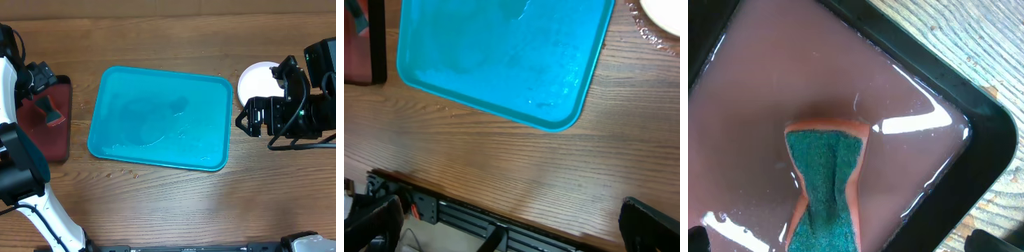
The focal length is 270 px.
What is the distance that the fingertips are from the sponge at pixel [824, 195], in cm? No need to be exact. 7
